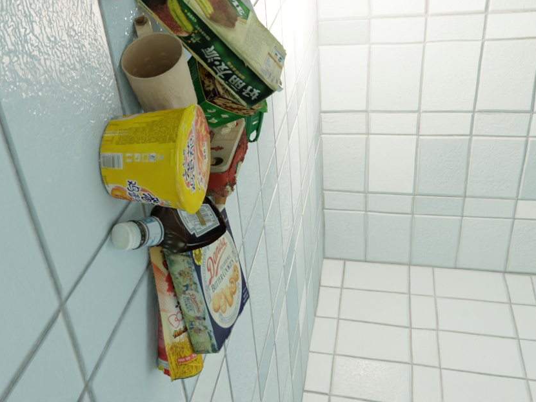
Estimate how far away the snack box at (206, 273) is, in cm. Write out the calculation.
Edges: (224, 210), (197, 353)
Real span ~ 23.6 cm
Span in pixels = sqrt((224 - 197)**2 + (353 - 210)**2) = 146 px
Focal length ~ 590 px
Distance from the camera = focal length * real span / span in pixels = 590 * 23.6 / 146 = 95.4 cm
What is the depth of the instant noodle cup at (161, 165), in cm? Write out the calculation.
Edges: (99, 158), (210, 158)
Real span ~ 14.2 cm
Span in pixels = 210 - 99 = 111 px
Distance from the camera = focal length * real span / span in pixels = 590 * 14.2 / 111 = 75.5 cm
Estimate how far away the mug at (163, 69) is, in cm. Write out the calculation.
Edges: (143, 15), (165, 109)
Real span ~ 13.4 cm
Span in pixels = sqrt((165 - 143)**2 + (109 - 15)**2) = 97 px
Distance from the camera = focal length * real span / span in pixels = 590 * 13.4 / 97 = 81.5 cm
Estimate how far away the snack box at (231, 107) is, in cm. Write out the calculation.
Edges: (187, 62), (267, 111)
Real span ~ 14.9 cm
Span in pixels = sqrt((267 - 187)**2 + (111 - 62)**2) = 94 px
Distance from the camera = focal length * real span / span in pixels = 590 * 14.9 / 94 = 93.5 cm
